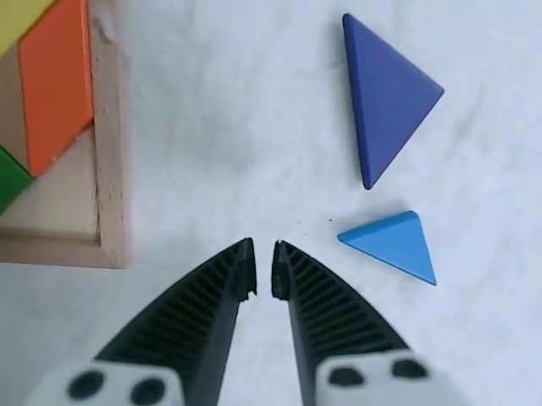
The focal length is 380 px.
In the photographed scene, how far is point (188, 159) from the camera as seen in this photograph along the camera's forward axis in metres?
0.158

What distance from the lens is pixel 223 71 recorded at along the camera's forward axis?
0.151 metres

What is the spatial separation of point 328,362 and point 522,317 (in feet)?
0.465

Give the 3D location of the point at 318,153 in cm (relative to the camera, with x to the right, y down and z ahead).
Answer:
(1.6, -2.1, 15.9)

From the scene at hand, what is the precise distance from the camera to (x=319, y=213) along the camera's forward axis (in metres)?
0.165

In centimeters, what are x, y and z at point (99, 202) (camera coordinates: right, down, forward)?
(-7.3, 0.0, 15.6)

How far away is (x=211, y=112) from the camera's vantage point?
15.4cm

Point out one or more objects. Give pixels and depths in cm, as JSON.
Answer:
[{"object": "white table", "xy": [212, 127], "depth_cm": 15.6}, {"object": "light blue triangle", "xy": [394, 245], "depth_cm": 16.0}, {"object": "dark blue triangle", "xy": [385, 94], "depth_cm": 14.8}]

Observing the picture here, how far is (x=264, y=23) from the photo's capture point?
147 mm

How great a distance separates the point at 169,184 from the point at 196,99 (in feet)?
0.121

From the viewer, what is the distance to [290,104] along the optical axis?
0.506ft

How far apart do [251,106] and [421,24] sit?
73 mm

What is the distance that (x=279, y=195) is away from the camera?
16.3 centimetres

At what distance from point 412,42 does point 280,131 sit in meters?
0.062

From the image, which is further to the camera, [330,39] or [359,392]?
[330,39]

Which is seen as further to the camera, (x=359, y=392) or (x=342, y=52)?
(x=342, y=52)

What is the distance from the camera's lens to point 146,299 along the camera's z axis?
0.172 m

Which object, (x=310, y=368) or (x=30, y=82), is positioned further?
(x=30, y=82)
